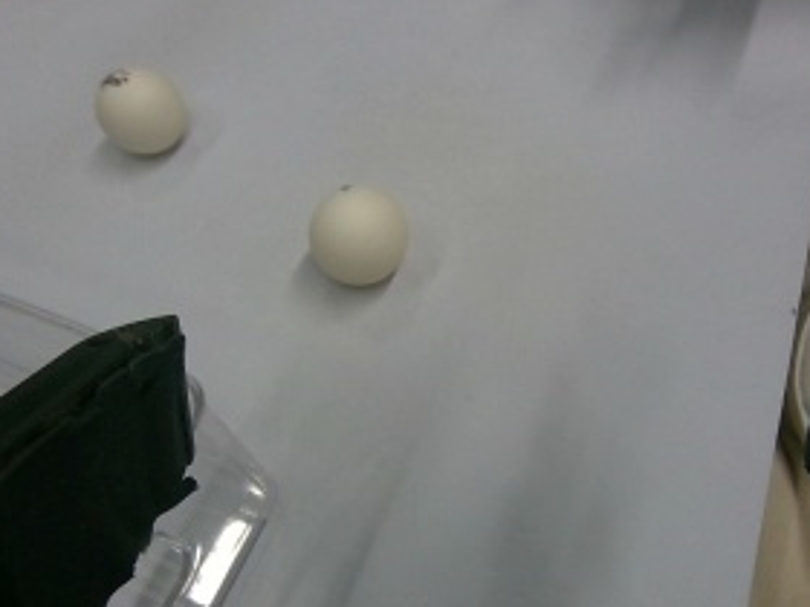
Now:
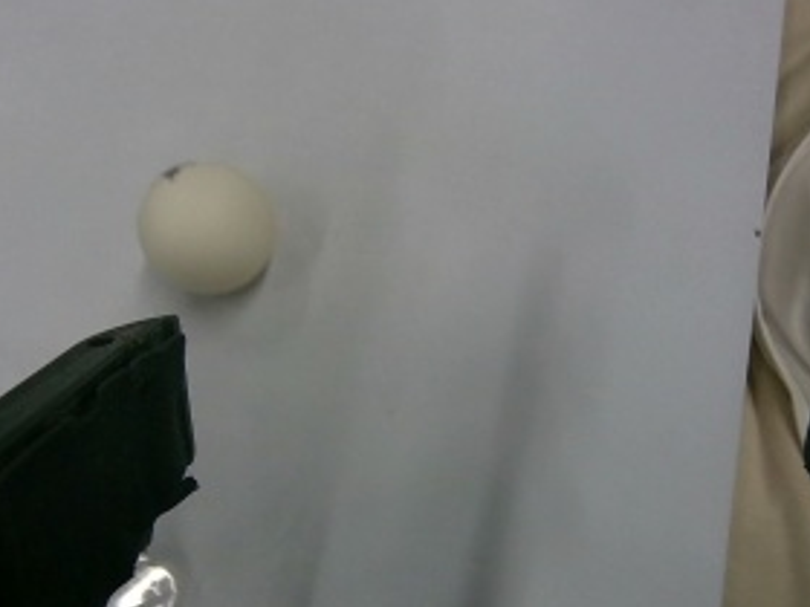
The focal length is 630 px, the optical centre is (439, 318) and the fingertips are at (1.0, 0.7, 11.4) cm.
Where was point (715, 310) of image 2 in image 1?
[754, 363]
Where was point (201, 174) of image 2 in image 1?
[364, 193]
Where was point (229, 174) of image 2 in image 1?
[384, 198]
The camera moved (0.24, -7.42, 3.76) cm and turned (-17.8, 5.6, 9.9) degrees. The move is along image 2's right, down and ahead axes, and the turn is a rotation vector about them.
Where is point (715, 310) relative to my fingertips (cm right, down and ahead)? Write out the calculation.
Match in image 1: (754, 363)
Lens distortion: small
With the camera's turn undone = (754, 363) rotated by (17.8, -5.6, -9.9) degrees = (677, 117)
Shift in y = 117 - 310 = -193 px
Pixels from centre = 117 - 318 = -201 px
Depth = (focal length * move down - pixels from centre * move ahead) / shift = (630 * (-7.42) - (-201) * 3.76) / (-193) = (-4674.6 - (-755.76)) / (-193) = -3918.84 / (-193) = 20.3 cm
Right of the camera = (x - centre x) * depth / focal length = (715 - 439) * 20.3 / 630 = 8.9 cm
Down from the camera = (y - centre y) * depth / focal length = (310 - 318) * 20.3 / 630 = -0.3 cm
Offset = (right, down, depth) - fingertips = (8.9, -0.3, 20.3) - (1.0, 0.7, 11.4) = (7.9, -1.0, 8.9) cm
Would the fingertips close on that exact spot? no
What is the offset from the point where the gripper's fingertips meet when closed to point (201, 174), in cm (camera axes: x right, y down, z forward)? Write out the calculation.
Match in image 1: (364, 193)
Lens distortion: small
With the camera's turn undone = (364, 193) rotated by (17.8, -5.6, -9.9) degrees = (246, -12)
Shift in y = -12 - 174 = -186 px
Pixels from centre = -12 - 318 = -330 px
Depth = (focal length * move down - pixels from centre * move ahead) / shift = (630 * (-7.42) - (-330) * 3.76) / (-186) = (-4674.6 - (-1240.8)) / (-186) = -3433.8 / (-186) = 18.5 cm
Right of the camera = (x - centre x) * depth / focal length = (201 - 439) * 18.5 / 630 = -7.0 cm
Down from the camera = (y - centre y) * depth / focal length = (174 - 318) * 18.5 / 630 = -4.2 cm
Offset = (right, down, depth) - fingertips = (-7.0, -4.2, 18.5) - (1.0, 0.7, 11.4) = (-8.0, -4.9, 7.1) cm
Would the fingertips close on that exact spot? no
